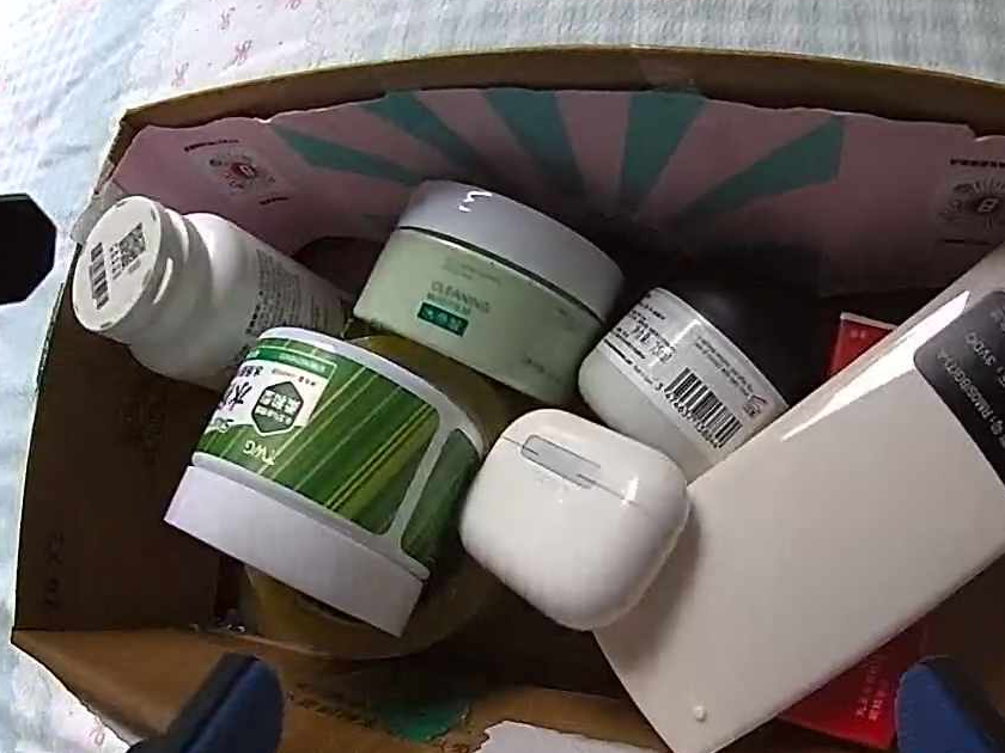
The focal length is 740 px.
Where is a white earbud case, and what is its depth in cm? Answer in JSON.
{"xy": [577, 513], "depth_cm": 15.8}
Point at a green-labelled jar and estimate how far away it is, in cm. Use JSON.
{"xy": [332, 465], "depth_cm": 15.1}
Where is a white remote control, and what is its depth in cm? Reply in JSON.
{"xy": [894, 501], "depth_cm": 14.7}
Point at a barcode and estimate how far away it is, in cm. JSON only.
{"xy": [706, 412], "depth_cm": 17.2}
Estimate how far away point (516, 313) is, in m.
0.18
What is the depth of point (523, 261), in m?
0.18
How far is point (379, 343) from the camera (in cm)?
17.8
